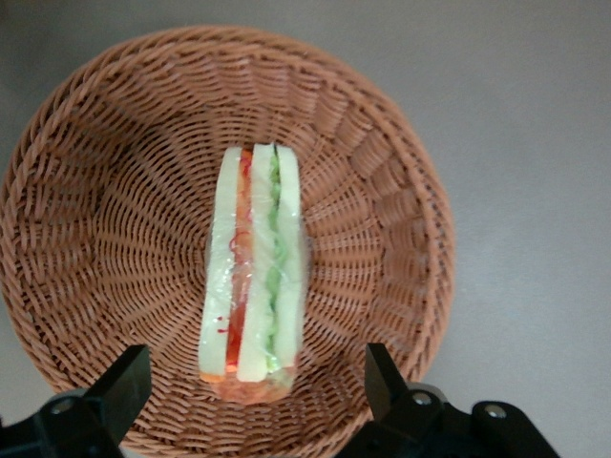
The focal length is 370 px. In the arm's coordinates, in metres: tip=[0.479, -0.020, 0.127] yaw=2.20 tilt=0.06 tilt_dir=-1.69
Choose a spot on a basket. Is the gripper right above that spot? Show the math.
Basket: pixel (111, 178)
Going straight down, the gripper lands at: (291, 310)
Gap right in the image ≈ -0.131 m
Gap up in the image ≈ 0.080 m
Image right, in the arm's axes = (cos(yaw), sin(yaw)) = (cos(2.20), sin(2.20)) = (-0.589, 0.808)
Image up, in the arm's axes = (-sin(yaw), cos(yaw)) = (-0.808, -0.589)
Move = gap right * image right + gap up * image up = -0.131 * (-0.589, 0.808) + 0.080 * (-0.808, -0.589) = (0.013, -0.153) m
Goal = tip + move = (0.479, -0.020) + (0.013, -0.153) = (0.492, -0.173) m
Distance to move = sqrt(0.013^2 + (-0.153)^2) = 0.154 m
Lined up (within 0.02 m)? 0.154 >= 0.02, so no
